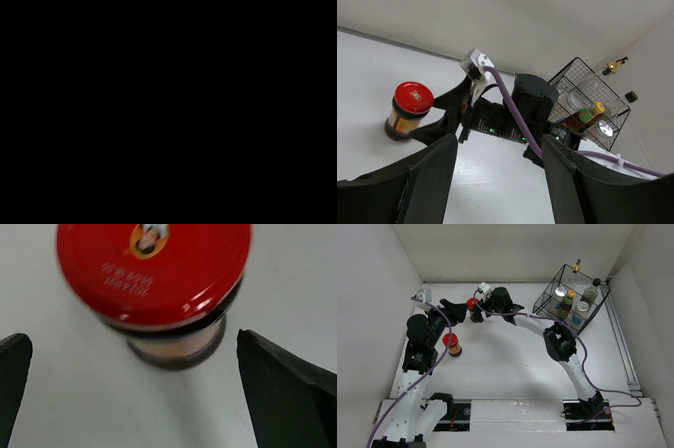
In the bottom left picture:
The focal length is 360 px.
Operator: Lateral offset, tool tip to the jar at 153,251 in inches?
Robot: 0.3 inches to the right
